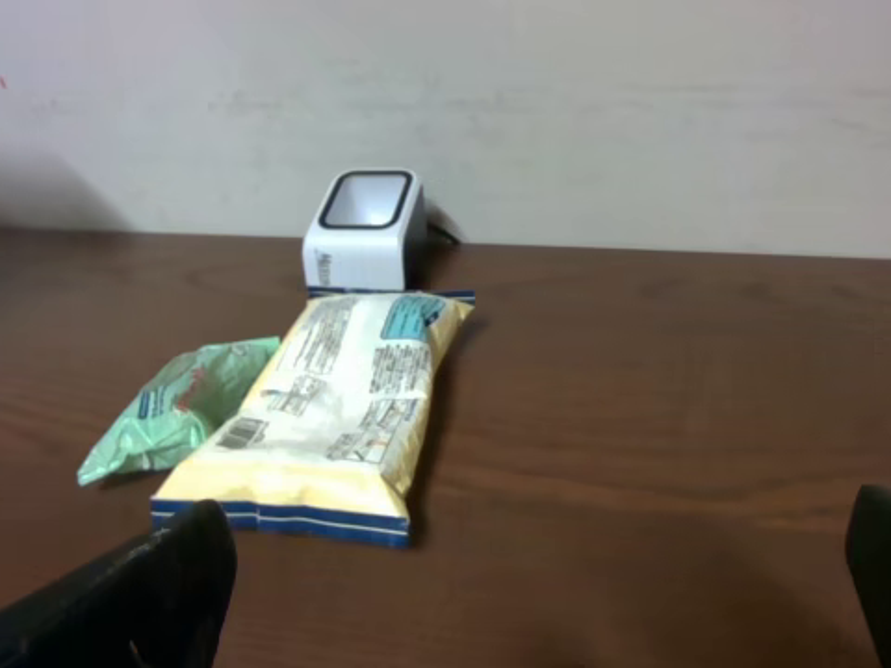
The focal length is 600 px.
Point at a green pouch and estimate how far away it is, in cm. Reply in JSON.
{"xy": [193, 392], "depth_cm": 35.0}
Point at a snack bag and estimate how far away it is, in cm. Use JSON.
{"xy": [305, 464], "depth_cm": 29.6}
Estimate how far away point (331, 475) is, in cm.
29.2
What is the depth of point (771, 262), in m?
0.561
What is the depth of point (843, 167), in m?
0.524
